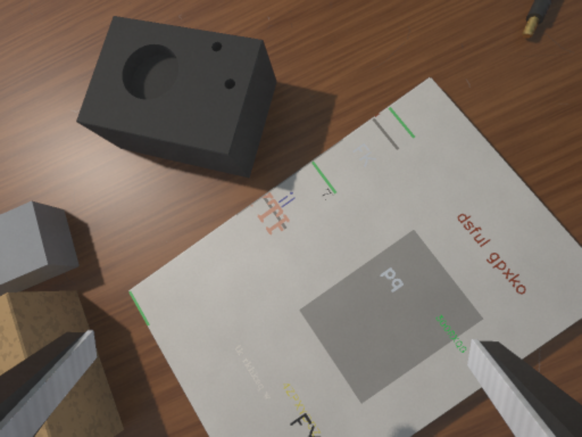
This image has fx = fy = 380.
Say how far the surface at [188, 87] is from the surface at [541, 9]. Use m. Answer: 0.20
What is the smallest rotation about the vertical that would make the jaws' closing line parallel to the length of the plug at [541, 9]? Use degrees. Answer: 64
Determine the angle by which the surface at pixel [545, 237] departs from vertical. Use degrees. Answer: 90
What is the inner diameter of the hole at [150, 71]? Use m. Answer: 0.03
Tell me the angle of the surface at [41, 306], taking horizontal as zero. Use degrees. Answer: 90
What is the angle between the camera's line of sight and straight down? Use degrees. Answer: 12
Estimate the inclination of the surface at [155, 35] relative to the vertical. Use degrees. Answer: 90
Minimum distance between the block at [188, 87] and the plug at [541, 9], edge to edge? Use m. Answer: 0.14
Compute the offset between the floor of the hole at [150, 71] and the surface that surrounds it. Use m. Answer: 0.01
